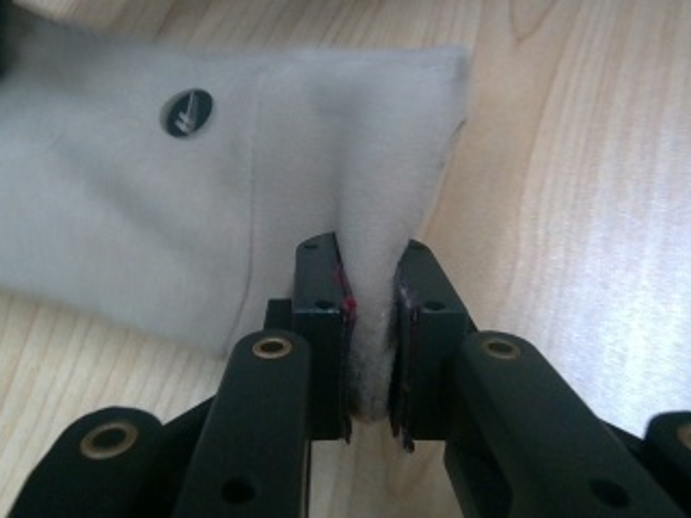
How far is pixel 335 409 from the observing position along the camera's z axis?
3.13 inches

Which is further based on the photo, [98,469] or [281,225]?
[281,225]

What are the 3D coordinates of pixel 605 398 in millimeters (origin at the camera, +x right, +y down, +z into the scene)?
(54, 29, 101)

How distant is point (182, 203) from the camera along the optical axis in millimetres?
125

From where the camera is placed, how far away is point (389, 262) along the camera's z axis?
0.094 meters

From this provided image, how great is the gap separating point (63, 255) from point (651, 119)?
0.527 ft

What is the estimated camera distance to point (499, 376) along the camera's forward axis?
6.7 cm

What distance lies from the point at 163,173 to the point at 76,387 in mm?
64

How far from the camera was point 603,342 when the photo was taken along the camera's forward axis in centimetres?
10.5

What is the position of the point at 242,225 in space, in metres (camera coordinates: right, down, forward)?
(-0.026, -0.009, 0.118)

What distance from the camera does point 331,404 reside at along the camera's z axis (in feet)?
0.260

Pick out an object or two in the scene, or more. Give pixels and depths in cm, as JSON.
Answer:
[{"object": "small round dark logo", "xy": [186, 113], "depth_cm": 14.2}]

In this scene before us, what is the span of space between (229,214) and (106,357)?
0.173 feet

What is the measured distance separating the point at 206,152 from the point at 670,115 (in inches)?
4.81

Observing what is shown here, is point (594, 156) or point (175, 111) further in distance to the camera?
point (175, 111)

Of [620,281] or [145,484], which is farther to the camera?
[620,281]

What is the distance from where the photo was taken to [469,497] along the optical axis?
2.77 inches

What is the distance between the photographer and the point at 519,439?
0.055 metres
